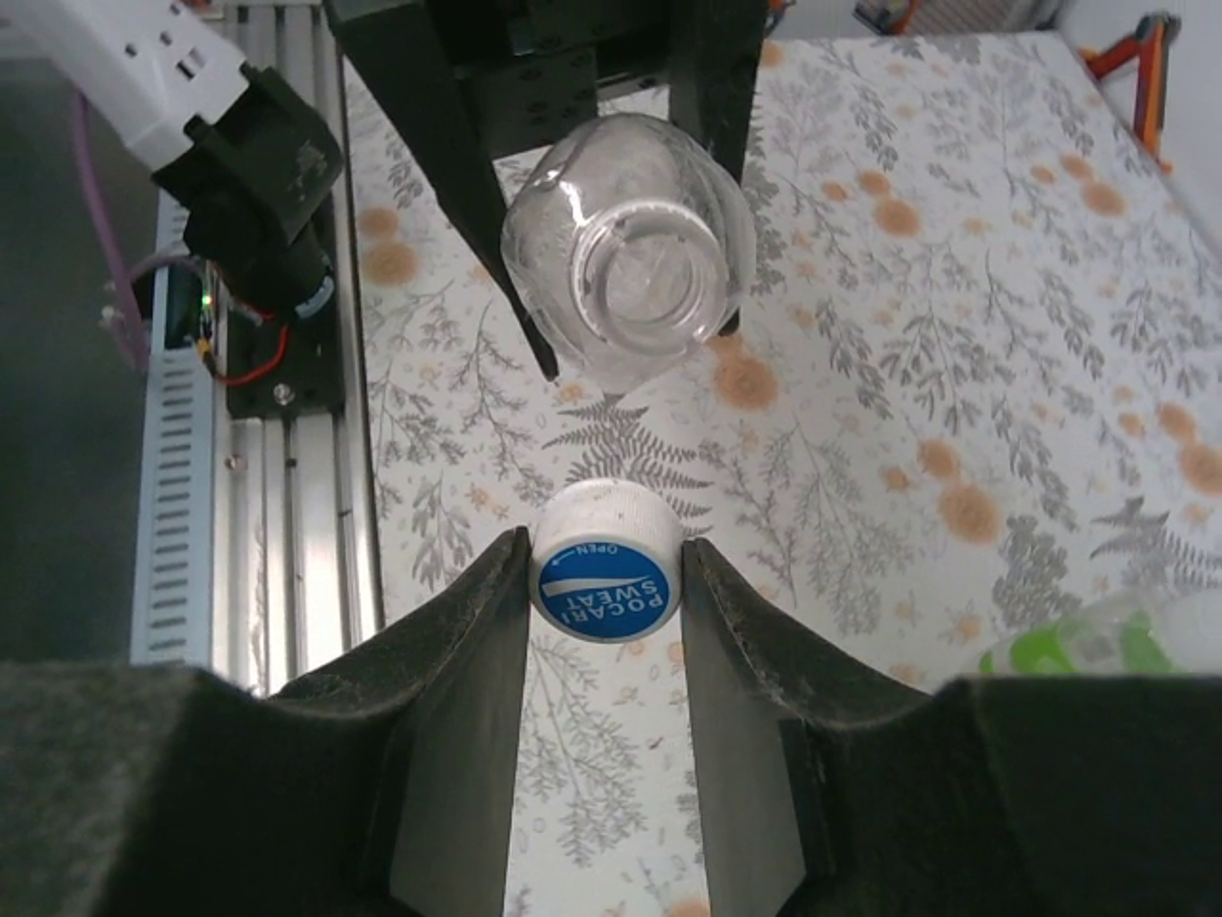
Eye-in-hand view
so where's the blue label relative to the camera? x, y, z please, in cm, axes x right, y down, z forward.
(-0.2, 2.5, 13.7)
